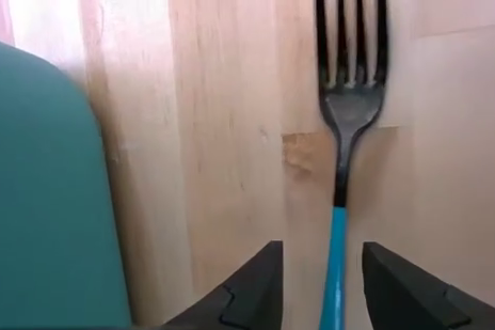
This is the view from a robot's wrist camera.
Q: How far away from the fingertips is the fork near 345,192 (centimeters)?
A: The fork near 345,192 is located 2.2 centimeters from the end effector's fingertips.
